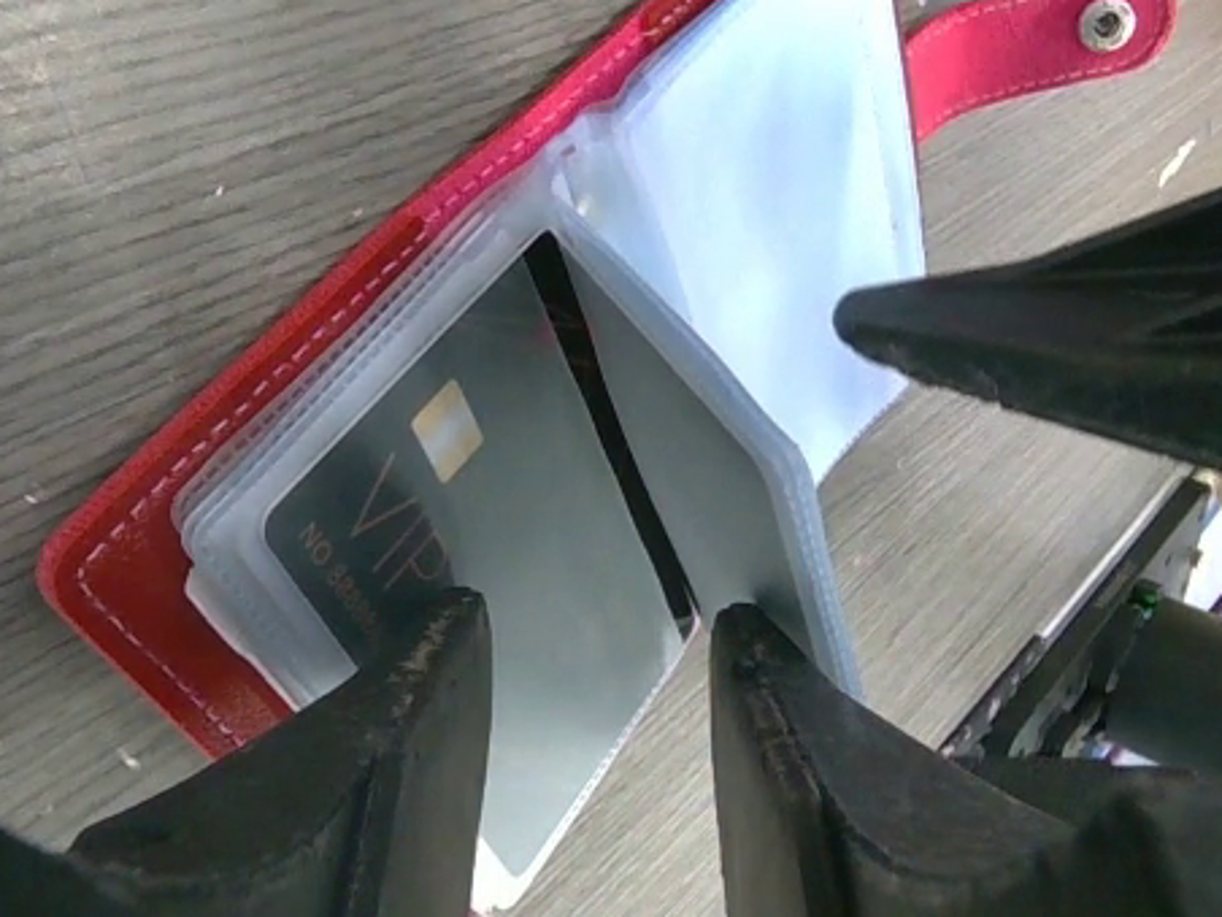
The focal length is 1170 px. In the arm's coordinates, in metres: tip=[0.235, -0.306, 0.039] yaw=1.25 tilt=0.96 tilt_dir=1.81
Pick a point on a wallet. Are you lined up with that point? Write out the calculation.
Wallet: pixel (539, 415)
Going straight down, the gripper lands at: (505, 576)
Offset right in the picture: about 0.008 m
Offset up in the picture: about 0.021 m
Picture right, in the arm's axes = (cos(yaw), sin(yaw)) = (cos(1.25), sin(1.25)) = (0.315, 0.949)
Picture up, in the arm's axes = (-sin(yaw), cos(yaw)) = (-0.949, 0.315)
Move = offset right * picture right + offset up * picture up = 0.008 * (0.315, 0.949) + 0.021 * (-0.949, 0.315) = (-0.017, 0.014) m
Goal = tip + move = (0.235, -0.306) + (-0.017, 0.014) = (0.218, -0.292) m
Length of the move = sqrt((-0.017)^2 + 0.014^2) = 0.022 m
Lined up (within 0.02 m)? 0.022 >= 0.02, so no
